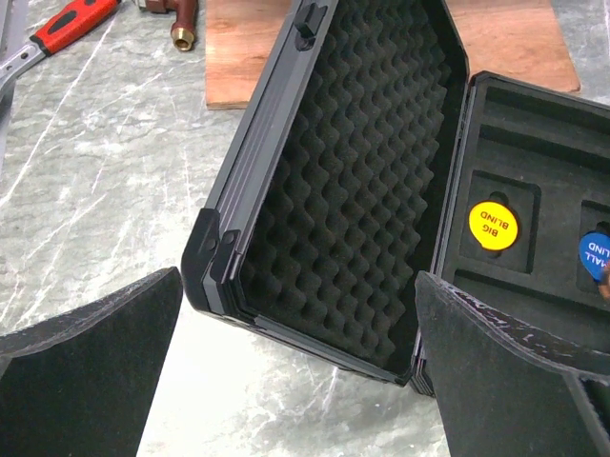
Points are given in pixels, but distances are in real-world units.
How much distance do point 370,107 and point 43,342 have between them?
27.4 centimetres

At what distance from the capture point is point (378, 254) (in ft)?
1.07

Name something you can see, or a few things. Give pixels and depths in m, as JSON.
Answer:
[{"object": "red-handled wrench", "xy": [74, 24], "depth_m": 0.469}]

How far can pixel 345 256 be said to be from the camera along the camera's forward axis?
285 mm

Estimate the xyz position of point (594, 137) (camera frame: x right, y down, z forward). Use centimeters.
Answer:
(31.0, -9.8, 43.0)

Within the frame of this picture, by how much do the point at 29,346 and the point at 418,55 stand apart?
0.39 metres

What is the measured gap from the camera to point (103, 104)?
45.5cm

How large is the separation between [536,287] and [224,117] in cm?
35.2

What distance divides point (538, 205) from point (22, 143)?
1.717ft

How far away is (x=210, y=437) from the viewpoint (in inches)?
13.74

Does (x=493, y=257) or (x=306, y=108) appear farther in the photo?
(x=493, y=257)

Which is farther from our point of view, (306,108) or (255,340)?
(255,340)

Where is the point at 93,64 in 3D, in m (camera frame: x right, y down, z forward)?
(-0.241, -0.188, 0.473)

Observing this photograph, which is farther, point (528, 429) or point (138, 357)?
point (138, 357)

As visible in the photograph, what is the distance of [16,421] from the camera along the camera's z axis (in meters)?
0.07

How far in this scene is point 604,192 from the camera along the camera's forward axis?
0.41 m

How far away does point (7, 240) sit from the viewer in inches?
15.77

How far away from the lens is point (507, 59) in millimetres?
487
